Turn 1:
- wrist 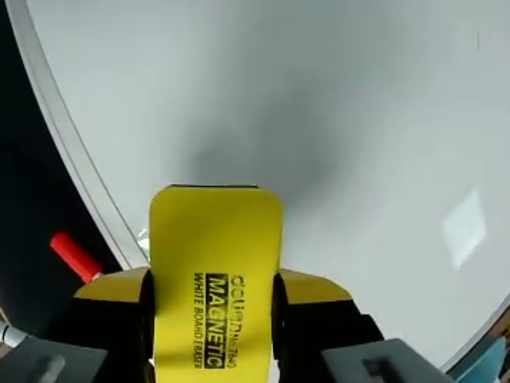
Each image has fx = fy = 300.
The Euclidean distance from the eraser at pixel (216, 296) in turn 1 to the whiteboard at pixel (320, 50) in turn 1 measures 16.0 cm.
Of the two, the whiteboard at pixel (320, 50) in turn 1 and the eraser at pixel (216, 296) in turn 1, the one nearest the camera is the eraser.
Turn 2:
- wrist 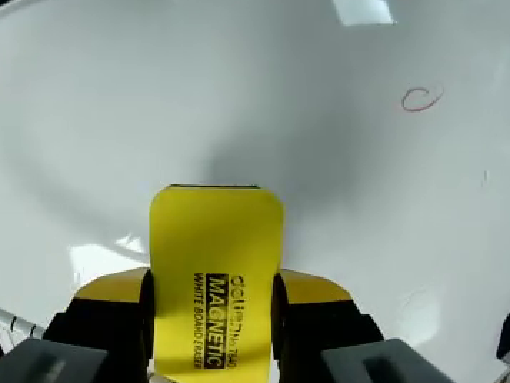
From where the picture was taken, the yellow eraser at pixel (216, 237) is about 10.3 cm away.
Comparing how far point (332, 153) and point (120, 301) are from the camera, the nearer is point (120, 301).
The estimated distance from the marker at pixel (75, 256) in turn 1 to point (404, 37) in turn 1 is 28.0 cm.
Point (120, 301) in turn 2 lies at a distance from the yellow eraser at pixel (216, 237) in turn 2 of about 3.9 cm.
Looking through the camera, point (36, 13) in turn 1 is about 14.8 cm away.
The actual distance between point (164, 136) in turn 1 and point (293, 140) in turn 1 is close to 7.8 cm.
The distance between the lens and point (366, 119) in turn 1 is 18.7 cm.
